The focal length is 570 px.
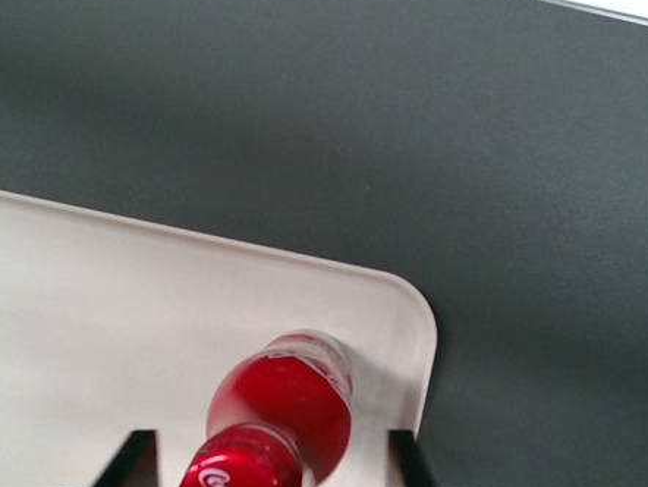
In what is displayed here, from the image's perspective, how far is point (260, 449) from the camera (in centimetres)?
13.4

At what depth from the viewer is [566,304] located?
308 millimetres

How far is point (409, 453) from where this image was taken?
12.7cm

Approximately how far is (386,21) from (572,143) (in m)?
0.124

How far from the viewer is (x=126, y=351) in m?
0.312

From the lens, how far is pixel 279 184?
318 millimetres

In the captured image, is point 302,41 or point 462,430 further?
point 302,41

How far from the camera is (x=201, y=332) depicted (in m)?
0.312

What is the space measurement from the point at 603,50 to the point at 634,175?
0.234 ft

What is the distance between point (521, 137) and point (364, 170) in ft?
0.289

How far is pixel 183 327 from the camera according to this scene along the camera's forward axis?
12.30 inches

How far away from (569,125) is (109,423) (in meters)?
0.305

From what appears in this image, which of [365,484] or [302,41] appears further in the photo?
[302,41]

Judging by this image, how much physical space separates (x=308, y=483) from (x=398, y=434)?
0.052 metres

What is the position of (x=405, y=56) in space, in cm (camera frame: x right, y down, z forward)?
(4.5, -10.5, 32.3)

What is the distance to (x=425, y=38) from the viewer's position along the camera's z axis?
323 millimetres

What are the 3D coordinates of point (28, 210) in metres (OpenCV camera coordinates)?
(-0.172, -0.019, 0.320)

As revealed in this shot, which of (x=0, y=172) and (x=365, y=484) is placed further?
(x=0, y=172)

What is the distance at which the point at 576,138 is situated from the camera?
0.316 metres

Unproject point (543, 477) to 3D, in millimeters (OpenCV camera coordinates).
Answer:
(116, 125, 300)

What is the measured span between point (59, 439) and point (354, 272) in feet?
0.627
